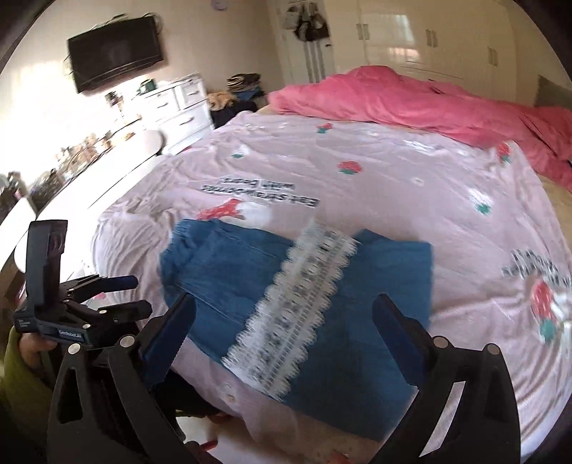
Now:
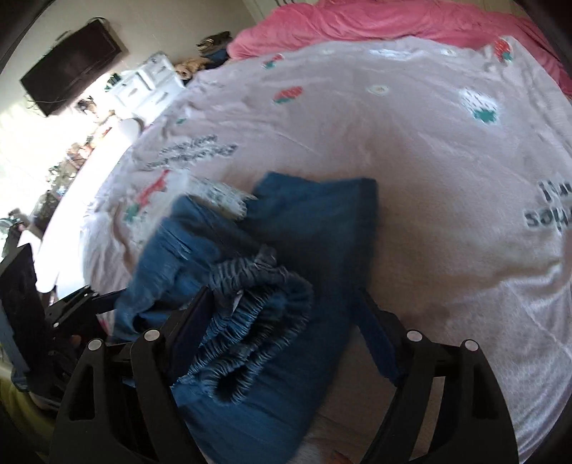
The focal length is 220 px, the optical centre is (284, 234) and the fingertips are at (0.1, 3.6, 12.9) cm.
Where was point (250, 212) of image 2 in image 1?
[358, 252]
